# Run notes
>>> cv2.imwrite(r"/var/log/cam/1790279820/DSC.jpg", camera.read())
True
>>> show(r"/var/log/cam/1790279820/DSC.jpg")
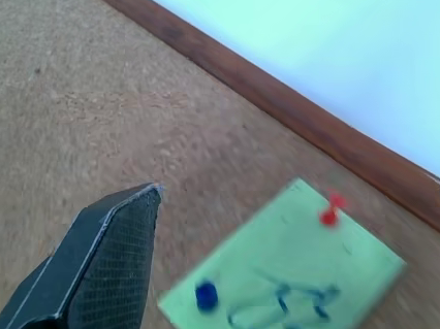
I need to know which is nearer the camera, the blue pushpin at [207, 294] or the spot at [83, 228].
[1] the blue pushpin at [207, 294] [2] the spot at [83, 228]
2
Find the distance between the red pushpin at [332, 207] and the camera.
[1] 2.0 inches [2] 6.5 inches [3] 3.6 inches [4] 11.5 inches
2
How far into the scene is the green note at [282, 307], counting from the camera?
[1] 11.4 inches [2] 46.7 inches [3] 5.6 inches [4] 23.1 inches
3
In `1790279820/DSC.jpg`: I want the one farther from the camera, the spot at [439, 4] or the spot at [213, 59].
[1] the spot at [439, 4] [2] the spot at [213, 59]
1
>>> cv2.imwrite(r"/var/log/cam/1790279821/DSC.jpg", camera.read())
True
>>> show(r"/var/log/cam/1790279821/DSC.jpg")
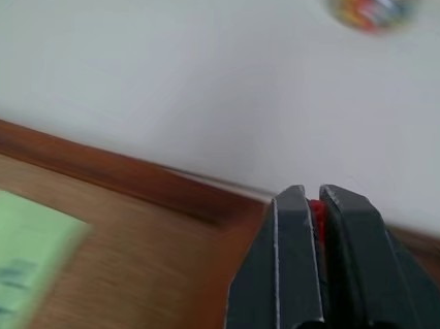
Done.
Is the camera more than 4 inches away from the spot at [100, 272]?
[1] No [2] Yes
2
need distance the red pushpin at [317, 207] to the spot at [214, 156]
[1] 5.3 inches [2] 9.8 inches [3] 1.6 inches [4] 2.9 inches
1
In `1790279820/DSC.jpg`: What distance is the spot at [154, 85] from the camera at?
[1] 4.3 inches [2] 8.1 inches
2
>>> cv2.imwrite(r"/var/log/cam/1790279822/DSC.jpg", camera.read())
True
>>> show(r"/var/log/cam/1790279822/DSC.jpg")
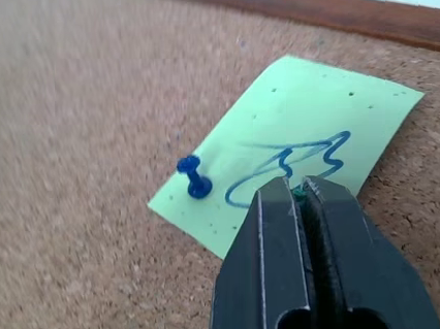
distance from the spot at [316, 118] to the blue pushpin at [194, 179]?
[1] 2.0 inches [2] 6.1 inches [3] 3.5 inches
1
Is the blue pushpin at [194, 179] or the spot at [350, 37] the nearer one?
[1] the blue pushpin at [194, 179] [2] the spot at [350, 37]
1
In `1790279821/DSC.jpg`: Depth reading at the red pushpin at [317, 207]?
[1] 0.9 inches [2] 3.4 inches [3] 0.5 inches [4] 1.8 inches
2
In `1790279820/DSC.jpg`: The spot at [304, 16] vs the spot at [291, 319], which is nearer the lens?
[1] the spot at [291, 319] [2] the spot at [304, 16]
1
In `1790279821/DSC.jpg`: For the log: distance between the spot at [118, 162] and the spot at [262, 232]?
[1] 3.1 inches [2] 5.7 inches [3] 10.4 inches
2
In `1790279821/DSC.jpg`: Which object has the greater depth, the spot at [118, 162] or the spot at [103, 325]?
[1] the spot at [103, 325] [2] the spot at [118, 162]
2
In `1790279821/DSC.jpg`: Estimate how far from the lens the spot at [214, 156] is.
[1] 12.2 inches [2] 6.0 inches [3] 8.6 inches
3
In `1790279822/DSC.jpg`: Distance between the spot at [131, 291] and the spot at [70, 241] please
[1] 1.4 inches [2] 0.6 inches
1
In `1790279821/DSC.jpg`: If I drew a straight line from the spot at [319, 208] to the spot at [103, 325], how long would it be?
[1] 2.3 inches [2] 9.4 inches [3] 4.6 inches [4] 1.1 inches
3
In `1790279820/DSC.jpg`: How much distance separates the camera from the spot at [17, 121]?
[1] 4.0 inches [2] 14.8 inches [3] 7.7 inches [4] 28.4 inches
3
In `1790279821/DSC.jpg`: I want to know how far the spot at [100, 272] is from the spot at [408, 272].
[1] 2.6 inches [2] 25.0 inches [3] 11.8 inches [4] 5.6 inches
4
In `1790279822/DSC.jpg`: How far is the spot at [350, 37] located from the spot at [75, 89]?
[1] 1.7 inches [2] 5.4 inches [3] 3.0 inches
2
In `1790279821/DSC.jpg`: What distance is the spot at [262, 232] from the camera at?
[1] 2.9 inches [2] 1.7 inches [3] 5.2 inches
1
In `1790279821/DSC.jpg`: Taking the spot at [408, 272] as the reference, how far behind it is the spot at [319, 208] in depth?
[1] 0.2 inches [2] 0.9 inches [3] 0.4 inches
2
